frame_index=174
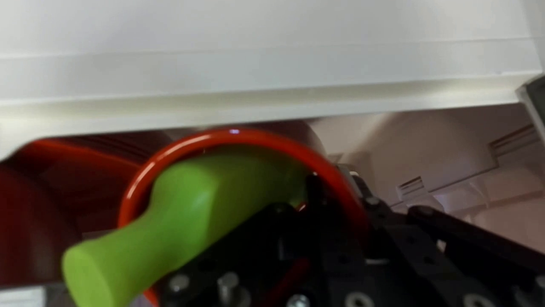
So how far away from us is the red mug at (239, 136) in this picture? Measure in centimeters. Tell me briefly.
It's roughly 11.3 centimeters from the lens.
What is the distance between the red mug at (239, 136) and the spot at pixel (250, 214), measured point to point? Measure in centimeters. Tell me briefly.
Best guess: 3.3 centimeters.
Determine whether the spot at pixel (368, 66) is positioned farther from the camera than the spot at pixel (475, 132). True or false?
False
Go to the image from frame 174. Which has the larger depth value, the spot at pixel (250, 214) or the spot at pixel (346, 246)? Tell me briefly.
That's the spot at pixel (250, 214).
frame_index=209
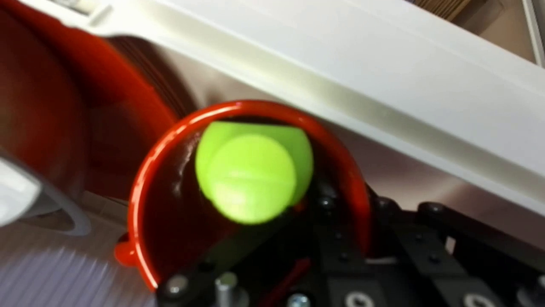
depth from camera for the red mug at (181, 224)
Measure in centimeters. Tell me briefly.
16.5 centimeters, roughly.
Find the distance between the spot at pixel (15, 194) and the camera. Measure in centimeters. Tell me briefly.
Depth: 13.9 centimeters.
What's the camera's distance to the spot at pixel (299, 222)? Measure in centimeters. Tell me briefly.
Roughly 12.1 centimeters from the viewpoint.
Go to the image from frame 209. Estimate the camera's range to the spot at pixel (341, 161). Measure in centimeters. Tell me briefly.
13.2 centimeters from the camera.
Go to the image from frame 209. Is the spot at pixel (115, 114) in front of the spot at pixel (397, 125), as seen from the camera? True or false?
False
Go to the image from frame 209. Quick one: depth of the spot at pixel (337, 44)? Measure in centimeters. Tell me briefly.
10.1 centimeters or so.
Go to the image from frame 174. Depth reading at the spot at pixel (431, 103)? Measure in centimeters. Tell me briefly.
10.8 centimeters, roughly.
